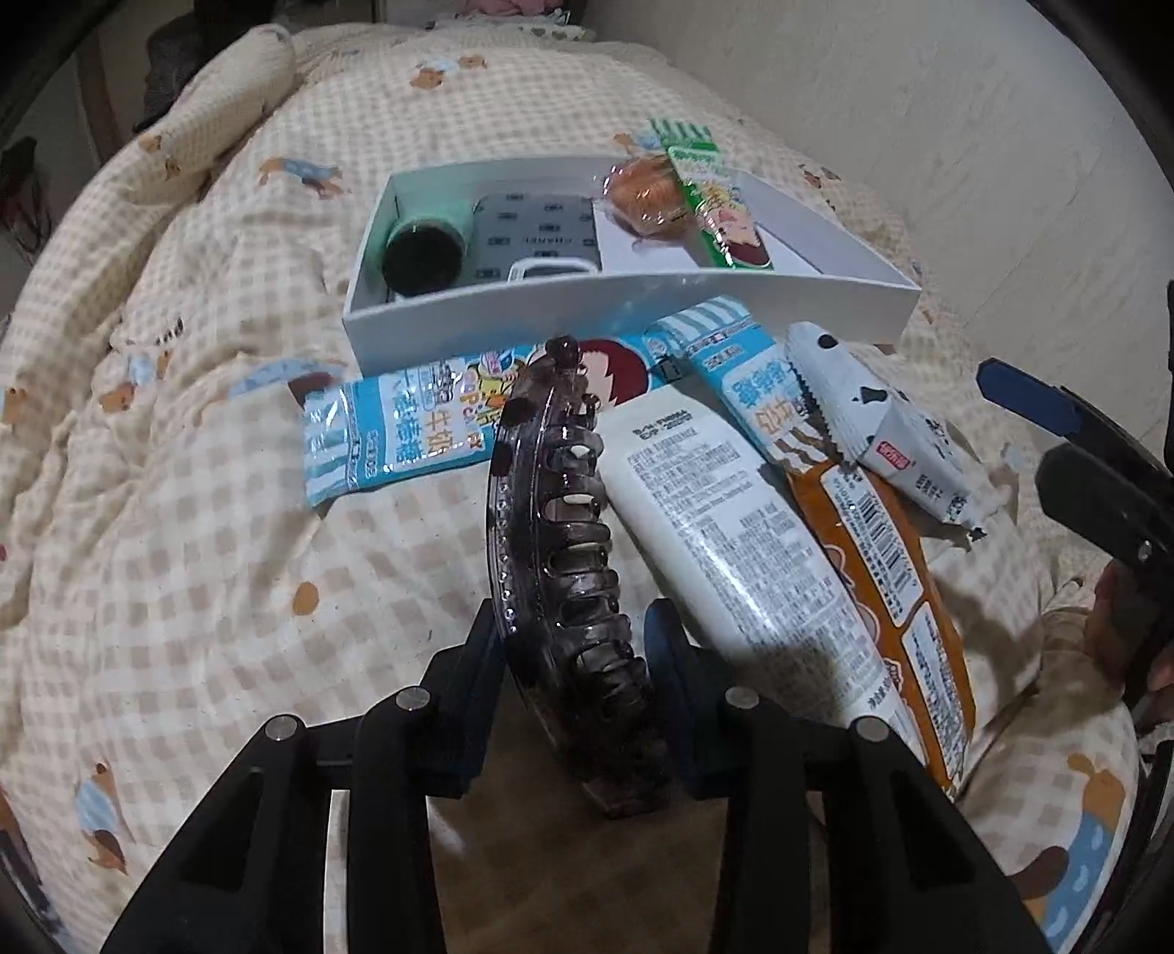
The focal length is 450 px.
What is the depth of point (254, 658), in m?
0.097
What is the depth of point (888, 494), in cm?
10.4
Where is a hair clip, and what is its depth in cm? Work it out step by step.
Pixel: (558, 529)
Endpoints: (491, 595), (615, 571)
Span in pixels = √((615 − 491)² + (595 − 571)²) = 126 px
Physical span ≈ 3.0 cm
Distance = focal length × physical span ÷ span in pixels = 450 × 3.0 ÷ 126 = 10.7 cm
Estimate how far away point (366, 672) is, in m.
0.097
